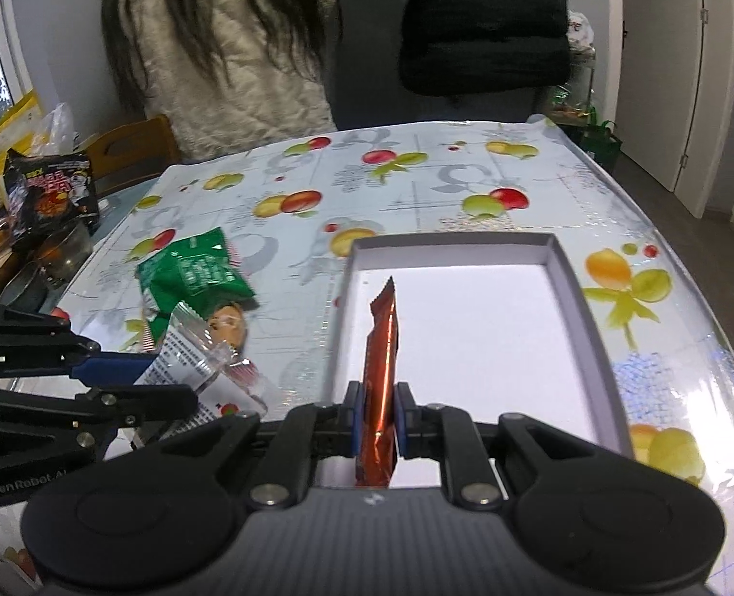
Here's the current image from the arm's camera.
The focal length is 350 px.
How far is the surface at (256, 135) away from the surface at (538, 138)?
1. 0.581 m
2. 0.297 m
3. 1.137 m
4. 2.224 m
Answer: 1
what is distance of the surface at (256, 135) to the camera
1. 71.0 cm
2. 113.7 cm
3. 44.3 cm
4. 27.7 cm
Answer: 1
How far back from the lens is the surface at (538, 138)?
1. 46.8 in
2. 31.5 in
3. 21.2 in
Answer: 3
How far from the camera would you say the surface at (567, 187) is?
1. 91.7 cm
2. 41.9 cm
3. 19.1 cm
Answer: 2
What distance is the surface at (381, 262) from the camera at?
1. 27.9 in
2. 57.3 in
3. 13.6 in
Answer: 3
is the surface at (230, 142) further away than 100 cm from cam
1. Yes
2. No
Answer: 2
